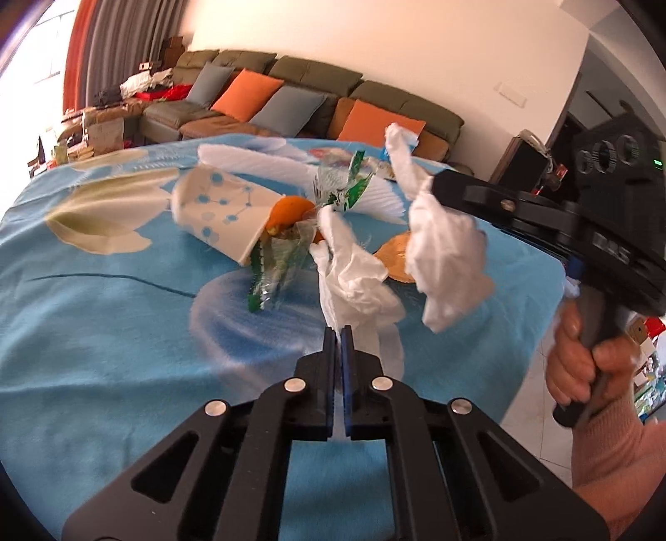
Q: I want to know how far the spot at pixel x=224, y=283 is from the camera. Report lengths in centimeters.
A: It's roughly 16.6 centimeters from the lens.
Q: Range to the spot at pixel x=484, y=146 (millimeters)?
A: Roughly 1371 millimeters.
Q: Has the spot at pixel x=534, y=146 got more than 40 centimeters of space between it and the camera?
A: yep
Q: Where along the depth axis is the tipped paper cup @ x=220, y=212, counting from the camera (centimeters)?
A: Close to 16.7 centimeters.
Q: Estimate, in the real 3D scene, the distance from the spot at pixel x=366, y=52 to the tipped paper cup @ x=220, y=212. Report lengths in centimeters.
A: approx 186.9 centimeters
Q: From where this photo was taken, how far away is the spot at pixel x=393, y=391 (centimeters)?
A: Looks like 7.5 centimeters.
